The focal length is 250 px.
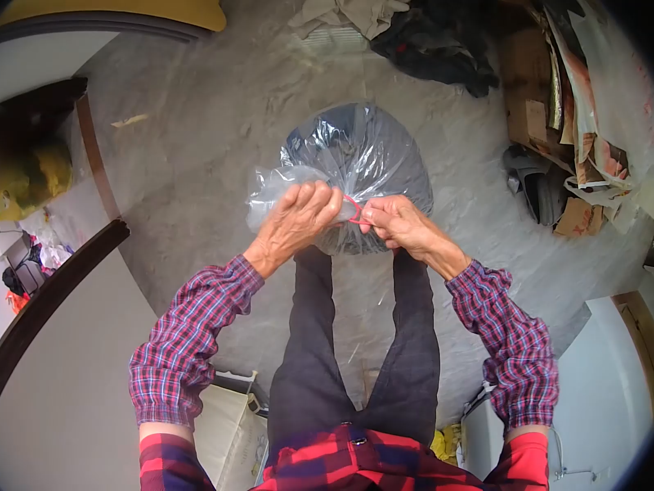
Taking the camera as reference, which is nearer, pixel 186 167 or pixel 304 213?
pixel 304 213

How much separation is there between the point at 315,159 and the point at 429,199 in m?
0.19

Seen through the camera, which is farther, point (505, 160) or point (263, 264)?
point (505, 160)

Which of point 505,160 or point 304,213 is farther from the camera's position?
point 505,160

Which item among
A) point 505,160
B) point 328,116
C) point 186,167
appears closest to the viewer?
point 328,116

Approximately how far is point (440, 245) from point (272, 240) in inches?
8.24

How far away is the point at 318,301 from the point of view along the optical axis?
0.56 metres

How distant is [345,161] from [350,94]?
490mm

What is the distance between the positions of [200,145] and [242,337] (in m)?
1.09

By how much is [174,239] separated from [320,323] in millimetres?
883

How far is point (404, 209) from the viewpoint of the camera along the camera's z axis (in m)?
0.30

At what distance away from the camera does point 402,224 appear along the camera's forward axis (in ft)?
0.92

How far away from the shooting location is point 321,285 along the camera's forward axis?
605 mm

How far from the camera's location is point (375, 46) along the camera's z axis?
56.2 cm

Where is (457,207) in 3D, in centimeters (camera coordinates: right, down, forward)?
(46.8, -13.6, 81.2)

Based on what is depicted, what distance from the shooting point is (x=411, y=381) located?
1.337ft

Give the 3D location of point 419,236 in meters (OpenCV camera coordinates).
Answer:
(0.107, -0.011, 0.278)

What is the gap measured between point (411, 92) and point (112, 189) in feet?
4.42

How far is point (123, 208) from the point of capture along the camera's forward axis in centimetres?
94.7

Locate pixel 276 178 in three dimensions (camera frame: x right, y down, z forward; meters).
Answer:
(-0.062, -0.083, 0.300)

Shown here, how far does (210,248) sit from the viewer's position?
40.61 inches

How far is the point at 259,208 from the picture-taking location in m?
0.32

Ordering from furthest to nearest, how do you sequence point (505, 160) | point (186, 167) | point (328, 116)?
point (186, 167) → point (505, 160) → point (328, 116)
